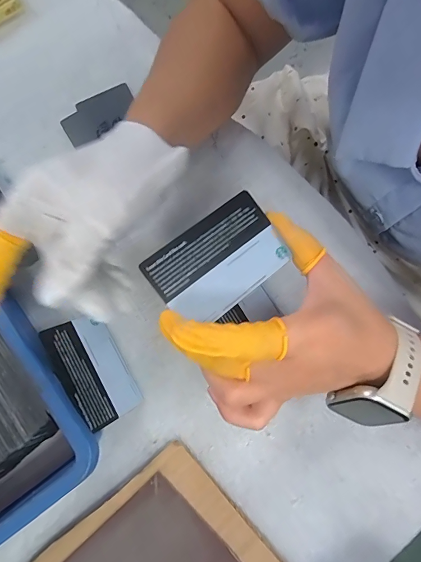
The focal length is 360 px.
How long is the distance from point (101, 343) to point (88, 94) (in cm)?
23.7

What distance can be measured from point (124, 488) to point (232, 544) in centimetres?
9.1

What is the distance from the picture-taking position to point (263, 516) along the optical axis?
0.902 feet

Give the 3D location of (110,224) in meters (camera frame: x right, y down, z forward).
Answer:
(-0.057, -0.032, 0.205)

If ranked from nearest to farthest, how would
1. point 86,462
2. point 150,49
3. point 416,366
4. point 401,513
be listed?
point 416,366 → point 86,462 → point 401,513 → point 150,49

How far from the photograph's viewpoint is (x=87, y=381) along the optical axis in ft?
0.899

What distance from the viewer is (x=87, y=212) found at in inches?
7.83

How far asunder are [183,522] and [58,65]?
0.421 meters

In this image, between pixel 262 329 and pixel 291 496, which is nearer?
pixel 262 329

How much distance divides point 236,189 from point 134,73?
15.3cm

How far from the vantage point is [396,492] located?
270 millimetres

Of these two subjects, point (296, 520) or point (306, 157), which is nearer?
point (296, 520)

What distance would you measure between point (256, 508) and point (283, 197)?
257mm

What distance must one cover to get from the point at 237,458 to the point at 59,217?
0.223 meters

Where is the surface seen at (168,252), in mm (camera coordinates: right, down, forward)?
(-25, -17, 211)

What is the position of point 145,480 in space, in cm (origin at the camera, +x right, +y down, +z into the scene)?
(-5.0, 15.5, 27.7)

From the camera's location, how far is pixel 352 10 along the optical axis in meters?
0.227

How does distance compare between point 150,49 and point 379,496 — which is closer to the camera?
point 379,496

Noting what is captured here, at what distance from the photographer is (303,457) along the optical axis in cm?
28.0

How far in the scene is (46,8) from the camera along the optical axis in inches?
14.26

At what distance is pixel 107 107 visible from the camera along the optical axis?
13.42 inches

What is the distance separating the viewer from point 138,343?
11.88 inches

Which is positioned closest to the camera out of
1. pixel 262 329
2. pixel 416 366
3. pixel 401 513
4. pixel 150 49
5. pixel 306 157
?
pixel 262 329
